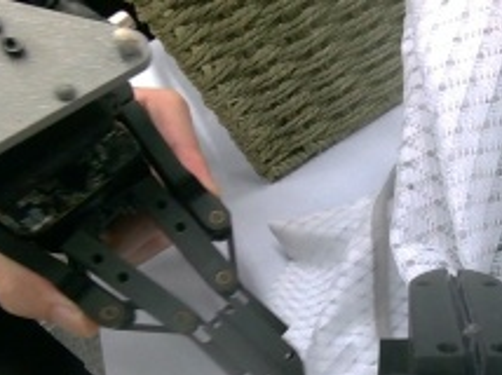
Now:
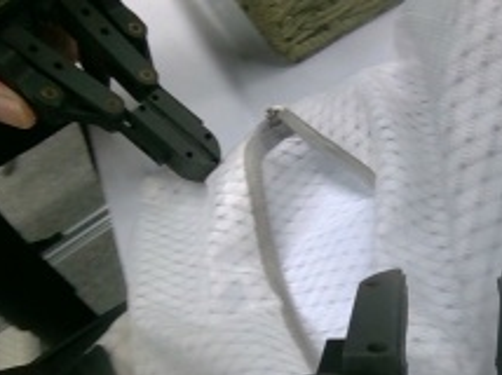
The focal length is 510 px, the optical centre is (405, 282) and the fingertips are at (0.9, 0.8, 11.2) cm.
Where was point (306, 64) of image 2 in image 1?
[284, 181]
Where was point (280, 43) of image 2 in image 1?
[259, 165]
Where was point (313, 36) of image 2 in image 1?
[289, 157]
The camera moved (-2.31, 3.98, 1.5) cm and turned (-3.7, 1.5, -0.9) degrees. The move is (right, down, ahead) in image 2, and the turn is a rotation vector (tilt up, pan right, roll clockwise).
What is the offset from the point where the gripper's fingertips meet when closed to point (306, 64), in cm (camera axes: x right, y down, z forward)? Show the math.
Match in image 1: (284, 181)
Lens distortion: small
Without the rotation = (284, 181) rotated by (3.7, -1.5, 0.9) degrees = (270, 143)
Parallax in y = 143 − 64 = 79 px
Pixels from centre = 143 − 282 = -139 px
Depth = (focal length × move down − pixels from centre × move ahead) ÷ parallax = (510 × 3.98 − (-139) × 1.5) ÷ 79 = (2029.8 − (-208.5)) ÷ 79 = 2238.3 ÷ 79 = 28.3 cm
Right of the camera = (x − centre x) × depth ÷ focal length = (306 − 405) × 28.3 ÷ 510 = -5.5 cm
Down from the camera = (y − centre y) × depth ÷ focal length = (64 − 282) × 28.3 ÷ 510 = -12.1 cm
From the fingertips = (right, down, depth) − fingertips = (-5.5, -12.1, 28.3) − (0.9, 0.8, 11.2) = (-6.4, -12.9, 17.1) cm
Between the fingers? no
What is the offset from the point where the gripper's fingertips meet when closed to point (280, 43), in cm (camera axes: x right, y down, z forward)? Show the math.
Match in image 1: (259, 165)
Lens distortion: small
Without the rotation = (259, 165) rotated by (3.7, -1.5, 0.9) degrees = (244, 126)
Parallax in y = 126 − 43 = 83 px
Pixels from centre = 126 − 282 = -156 px
Depth = (focal length × move down − pixels from centre × move ahead) ÷ parallax = (510 × 3.98 − (-156) × 1.5) ÷ 83 = (2029.8 − (-234)) ÷ 83 = 2263.8 ÷ 83 = 27.3 cm
Right of the camera ≈ -6.7 cm
Down from the camera ≈ -12.9 cm
From the fingertips = (right, down, depth) − fingertips = (-6.7, -12.9, 27.3) − (0.9, 0.8, 11.2) = (-7.6, -13.7, 16.1) cm
Between the fingers? no
